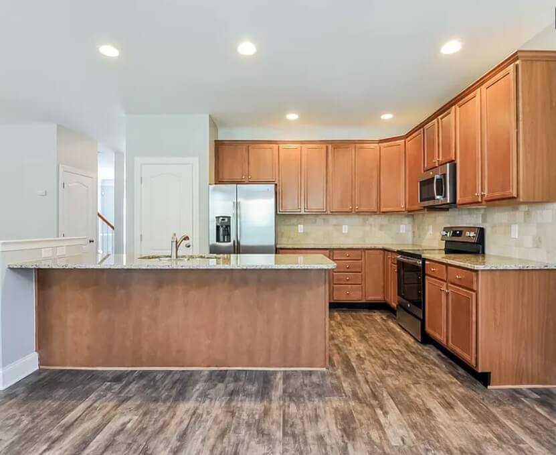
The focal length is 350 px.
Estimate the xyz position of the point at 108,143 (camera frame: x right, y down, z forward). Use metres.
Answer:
(-3.00, -1.48, 6.22)

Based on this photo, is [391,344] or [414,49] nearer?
[414,49]

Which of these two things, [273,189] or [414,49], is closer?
[414,49]

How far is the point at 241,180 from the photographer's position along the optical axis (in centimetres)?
498

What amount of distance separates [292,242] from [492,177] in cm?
302

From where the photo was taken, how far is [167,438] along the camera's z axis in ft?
6.30

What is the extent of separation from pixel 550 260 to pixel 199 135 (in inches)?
153

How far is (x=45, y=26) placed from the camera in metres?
2.54

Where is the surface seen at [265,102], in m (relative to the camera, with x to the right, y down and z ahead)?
(-0.14, -1.44, 4.08)

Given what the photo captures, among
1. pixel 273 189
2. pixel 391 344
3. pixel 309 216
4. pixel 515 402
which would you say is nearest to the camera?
pixel 515 402

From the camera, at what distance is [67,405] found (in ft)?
7.47

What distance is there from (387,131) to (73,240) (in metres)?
4.33

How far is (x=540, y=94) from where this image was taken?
2506 millimetres

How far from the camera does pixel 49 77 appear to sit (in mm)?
3420

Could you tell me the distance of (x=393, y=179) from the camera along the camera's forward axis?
4.91m

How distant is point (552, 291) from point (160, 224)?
4.07 m

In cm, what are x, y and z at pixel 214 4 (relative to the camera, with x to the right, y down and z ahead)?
(-41, -144, 228)

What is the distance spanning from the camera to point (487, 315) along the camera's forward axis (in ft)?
8.28

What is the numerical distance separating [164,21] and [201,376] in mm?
2599

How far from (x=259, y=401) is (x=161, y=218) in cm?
292

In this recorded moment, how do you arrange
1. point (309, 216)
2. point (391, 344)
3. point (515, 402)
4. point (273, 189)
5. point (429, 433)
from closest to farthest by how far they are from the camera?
1. point (429, 433)
2. point (515, 402)
3. point (391, 344)
4. point (273, 189)
5. point (309, 216)

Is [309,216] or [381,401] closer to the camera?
[381,401]

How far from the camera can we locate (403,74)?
3363 millimetres
